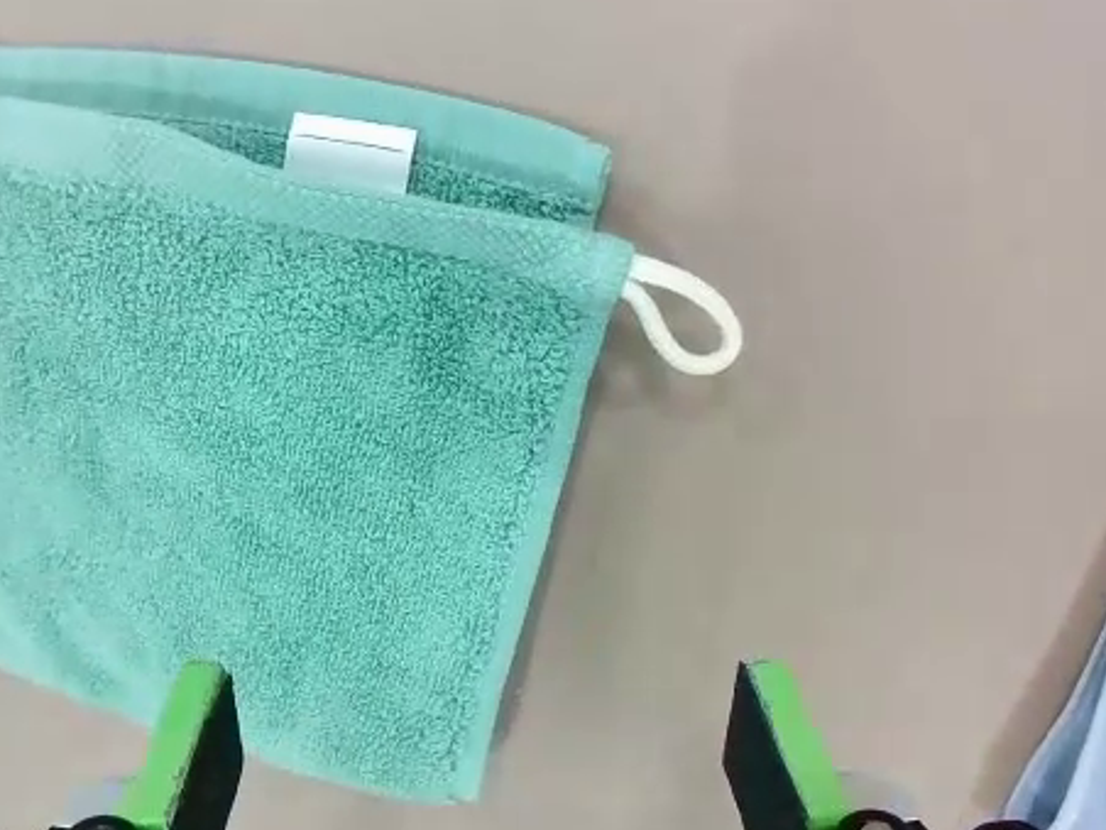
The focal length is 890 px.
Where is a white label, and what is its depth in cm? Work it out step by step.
Location: (351, 150)
Endpoints: (345, 184), (354, 121)
Span in pixels = sqrt((354 - 345)^2 + (184 - 121)^2) = 64 px
True span: about 1.6 cm
Distance from the camera = focal length * true span / span in pixels = 890 * 1.6 / 64 = 22.2 cm
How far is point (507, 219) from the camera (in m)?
0.193
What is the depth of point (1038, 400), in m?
0.200
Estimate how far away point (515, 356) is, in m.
0.205
